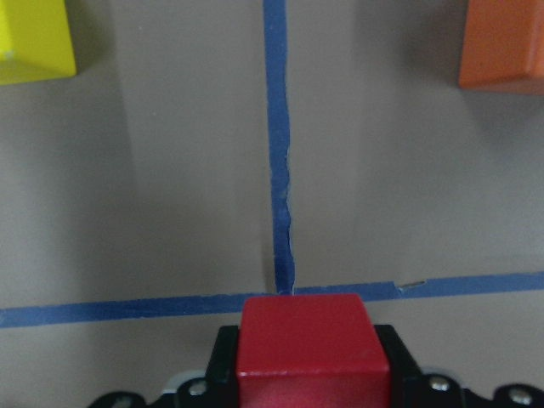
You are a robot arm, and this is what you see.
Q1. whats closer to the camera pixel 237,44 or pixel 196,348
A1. pixel 237,44

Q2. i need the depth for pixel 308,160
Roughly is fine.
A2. 18 cm

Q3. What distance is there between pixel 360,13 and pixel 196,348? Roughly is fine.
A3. 18 cm

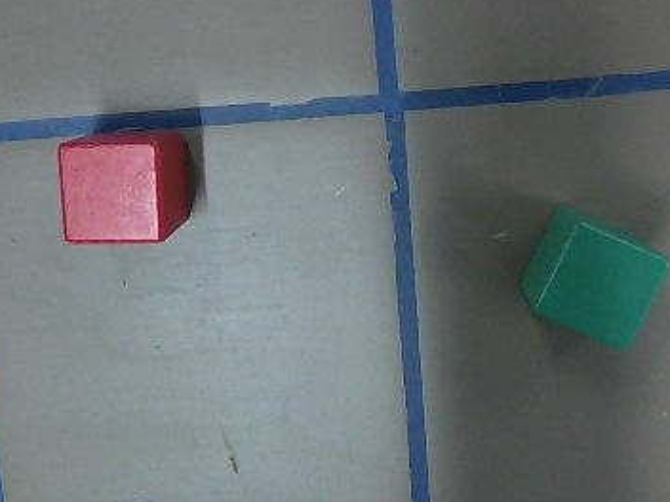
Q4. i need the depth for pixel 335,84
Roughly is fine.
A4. 45 cm

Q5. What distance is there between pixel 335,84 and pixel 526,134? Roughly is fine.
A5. 10 cm

